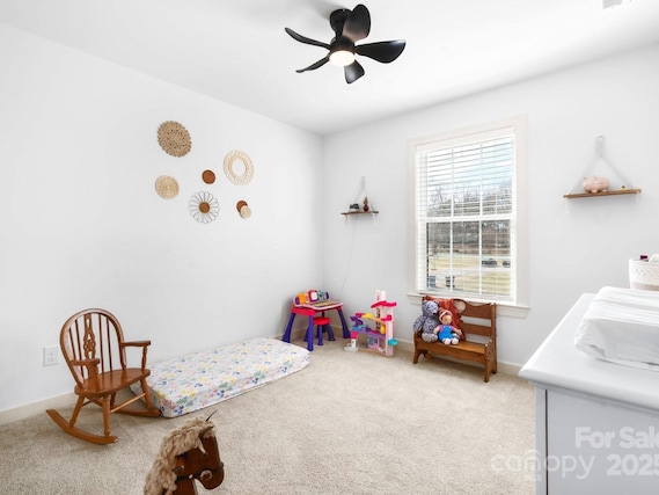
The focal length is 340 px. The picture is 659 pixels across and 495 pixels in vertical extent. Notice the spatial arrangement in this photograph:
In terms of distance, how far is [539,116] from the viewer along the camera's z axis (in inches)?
114

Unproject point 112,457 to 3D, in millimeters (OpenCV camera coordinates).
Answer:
(-1216, 1176, 1862)

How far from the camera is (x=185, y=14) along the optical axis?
2101 mm

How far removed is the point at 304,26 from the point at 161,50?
112 centimetres

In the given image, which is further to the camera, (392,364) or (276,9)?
(392,364)

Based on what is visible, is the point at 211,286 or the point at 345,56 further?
the point at 211,286

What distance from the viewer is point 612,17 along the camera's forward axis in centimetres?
216

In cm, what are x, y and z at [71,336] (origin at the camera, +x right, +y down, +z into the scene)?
(-170, 58, 217)

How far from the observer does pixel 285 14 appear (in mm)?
2097

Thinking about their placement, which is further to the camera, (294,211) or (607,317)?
(294,211)

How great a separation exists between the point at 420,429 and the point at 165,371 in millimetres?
2005

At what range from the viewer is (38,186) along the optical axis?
232 centimetres

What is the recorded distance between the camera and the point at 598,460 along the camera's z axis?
1.84ft

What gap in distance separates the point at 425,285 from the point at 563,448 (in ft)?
10.3

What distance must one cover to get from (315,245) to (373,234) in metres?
0.84

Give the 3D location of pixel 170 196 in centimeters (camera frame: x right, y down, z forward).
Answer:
(-144, -46, 301)

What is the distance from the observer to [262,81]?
9.79 ft

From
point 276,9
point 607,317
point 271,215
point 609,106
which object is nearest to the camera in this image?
point 607,317

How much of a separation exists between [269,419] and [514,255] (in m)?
2.48

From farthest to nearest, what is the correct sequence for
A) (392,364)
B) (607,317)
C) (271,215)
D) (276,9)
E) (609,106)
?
1. (271,215)
2. (392,364)
3. (609,106)
4. (276,9)
5. (607,317)

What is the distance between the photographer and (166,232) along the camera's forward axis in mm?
2993

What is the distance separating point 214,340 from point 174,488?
2729 millimetres

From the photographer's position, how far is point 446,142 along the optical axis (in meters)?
3.44
